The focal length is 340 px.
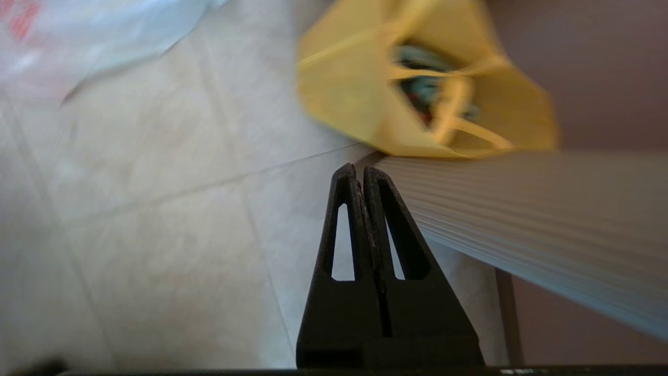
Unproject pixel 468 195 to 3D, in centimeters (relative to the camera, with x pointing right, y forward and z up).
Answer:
(15.8, 39.2, -0.7)

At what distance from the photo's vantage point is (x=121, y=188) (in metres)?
0.584

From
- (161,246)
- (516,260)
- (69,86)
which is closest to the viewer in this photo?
(516,260)

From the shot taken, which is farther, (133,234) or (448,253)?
(448,253)

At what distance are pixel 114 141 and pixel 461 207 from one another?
0.563 m

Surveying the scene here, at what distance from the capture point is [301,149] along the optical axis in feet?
2.240

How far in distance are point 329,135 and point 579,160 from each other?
45.9 centimetres

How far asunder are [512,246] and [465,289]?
1.910 ft

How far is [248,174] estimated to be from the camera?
0.653 metres

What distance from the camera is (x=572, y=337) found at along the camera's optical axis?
2.361 ft

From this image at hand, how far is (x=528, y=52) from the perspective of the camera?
2.240ft

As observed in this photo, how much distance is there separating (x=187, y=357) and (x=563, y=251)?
0.666 m

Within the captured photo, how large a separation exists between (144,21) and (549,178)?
586 mm

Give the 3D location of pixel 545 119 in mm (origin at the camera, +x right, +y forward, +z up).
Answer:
(289, 455, 96)

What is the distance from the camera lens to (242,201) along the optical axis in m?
0.656

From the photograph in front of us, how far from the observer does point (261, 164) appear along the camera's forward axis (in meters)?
0.659

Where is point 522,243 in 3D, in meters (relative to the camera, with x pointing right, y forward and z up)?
(0.177, 0.313, -0.050)

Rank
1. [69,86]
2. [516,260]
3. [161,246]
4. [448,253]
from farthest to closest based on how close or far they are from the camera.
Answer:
[448,253] > [161,246] > [69,86] > [516,260]

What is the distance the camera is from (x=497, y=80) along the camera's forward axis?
459mm

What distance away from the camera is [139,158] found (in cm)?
58.8

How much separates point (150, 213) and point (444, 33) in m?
0.563

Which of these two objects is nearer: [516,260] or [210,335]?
[516,260]

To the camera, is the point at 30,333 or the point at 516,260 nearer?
the point at 516,260
